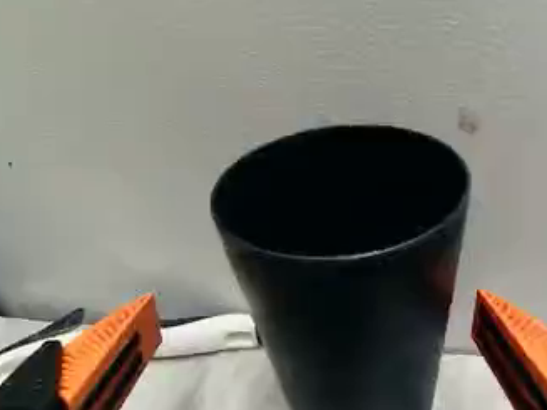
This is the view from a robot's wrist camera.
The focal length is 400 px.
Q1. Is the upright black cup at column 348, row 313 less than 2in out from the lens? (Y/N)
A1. N

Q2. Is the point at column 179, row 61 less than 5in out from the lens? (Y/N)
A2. N

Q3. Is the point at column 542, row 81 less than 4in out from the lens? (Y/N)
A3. N

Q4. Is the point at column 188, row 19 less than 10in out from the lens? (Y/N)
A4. Y

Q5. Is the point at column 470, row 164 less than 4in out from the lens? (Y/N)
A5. N

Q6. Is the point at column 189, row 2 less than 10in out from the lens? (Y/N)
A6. Y

